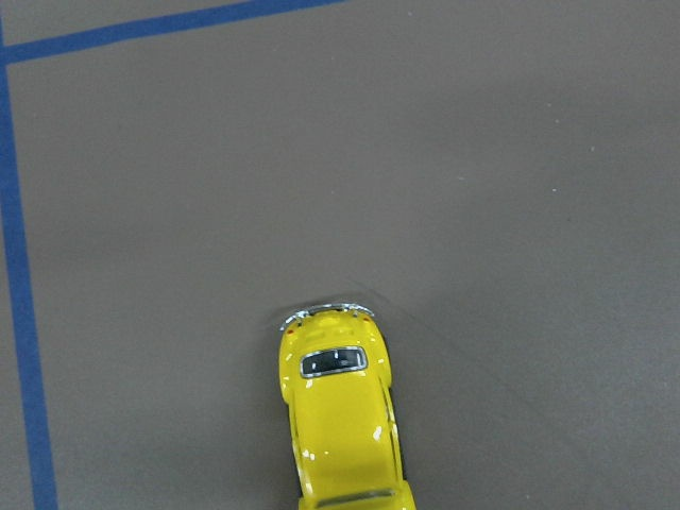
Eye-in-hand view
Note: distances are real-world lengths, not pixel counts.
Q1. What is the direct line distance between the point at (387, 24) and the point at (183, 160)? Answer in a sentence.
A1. I get 12.8 cm.

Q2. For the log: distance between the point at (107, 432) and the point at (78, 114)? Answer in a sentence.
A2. I'd say 15.7 cm.

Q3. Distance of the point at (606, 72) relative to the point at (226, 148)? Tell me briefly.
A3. Straight line: 19.8 cm.

